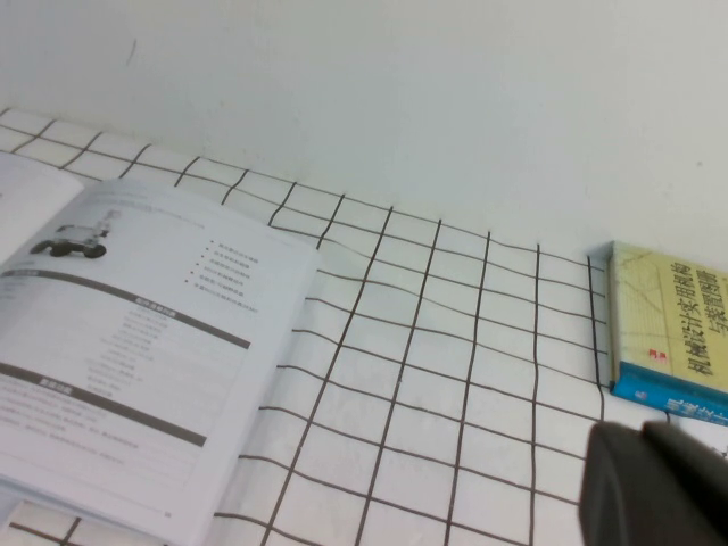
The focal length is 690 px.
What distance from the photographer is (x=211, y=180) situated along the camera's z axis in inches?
24.79

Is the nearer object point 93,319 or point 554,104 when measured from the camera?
point 93,319

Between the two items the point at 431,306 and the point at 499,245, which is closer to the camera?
the point at 431,306

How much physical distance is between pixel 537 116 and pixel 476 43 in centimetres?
7.9

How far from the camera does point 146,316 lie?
1.488 ft

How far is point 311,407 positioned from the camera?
441mm

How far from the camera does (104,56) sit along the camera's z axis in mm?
615

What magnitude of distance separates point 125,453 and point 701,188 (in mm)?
489

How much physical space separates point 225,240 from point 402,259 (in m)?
0.149

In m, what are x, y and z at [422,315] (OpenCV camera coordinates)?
(0.047, 0.021, 0.534)

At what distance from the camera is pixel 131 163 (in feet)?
2.066

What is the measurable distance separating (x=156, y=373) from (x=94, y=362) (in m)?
0.036

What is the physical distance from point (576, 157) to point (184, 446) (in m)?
0.393

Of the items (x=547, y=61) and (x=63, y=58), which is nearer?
(x=547, y=61)

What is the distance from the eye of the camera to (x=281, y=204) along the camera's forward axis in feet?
2.036

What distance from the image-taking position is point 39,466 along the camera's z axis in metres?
0.361

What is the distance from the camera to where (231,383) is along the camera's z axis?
0.439 meters

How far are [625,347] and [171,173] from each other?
0.412m

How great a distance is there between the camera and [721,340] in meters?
0.540

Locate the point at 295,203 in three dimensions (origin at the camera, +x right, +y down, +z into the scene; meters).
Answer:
(-0.060, -0.077, 0.625)

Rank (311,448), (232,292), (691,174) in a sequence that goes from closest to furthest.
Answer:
(311,448) < (232,292) < (691,174)

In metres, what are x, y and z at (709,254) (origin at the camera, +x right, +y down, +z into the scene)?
(0.308, -0.030, 0.618)

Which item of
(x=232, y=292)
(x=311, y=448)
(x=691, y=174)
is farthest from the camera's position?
(x=691, y=174)
